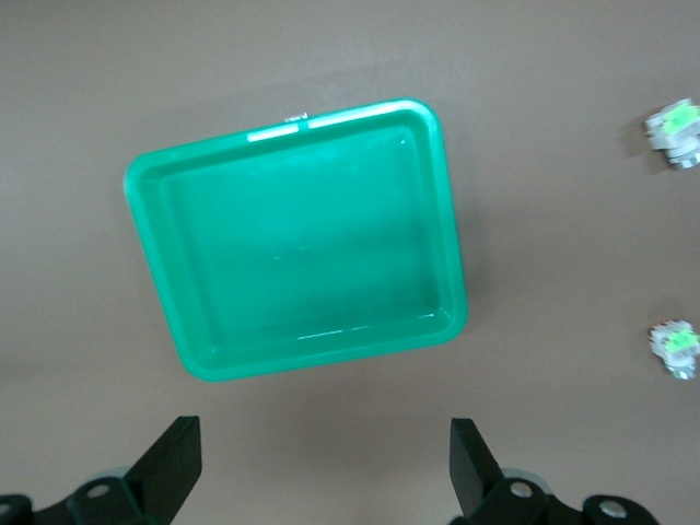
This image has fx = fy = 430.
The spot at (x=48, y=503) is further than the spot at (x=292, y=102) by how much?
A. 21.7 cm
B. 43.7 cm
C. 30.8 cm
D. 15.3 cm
D
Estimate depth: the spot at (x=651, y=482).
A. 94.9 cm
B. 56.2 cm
B
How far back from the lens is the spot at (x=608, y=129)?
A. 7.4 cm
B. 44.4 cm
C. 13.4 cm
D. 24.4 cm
B
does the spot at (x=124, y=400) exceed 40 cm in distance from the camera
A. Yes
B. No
A
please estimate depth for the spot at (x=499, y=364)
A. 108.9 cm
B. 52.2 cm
B
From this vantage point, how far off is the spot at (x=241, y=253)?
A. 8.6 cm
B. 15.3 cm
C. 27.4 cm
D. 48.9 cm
D
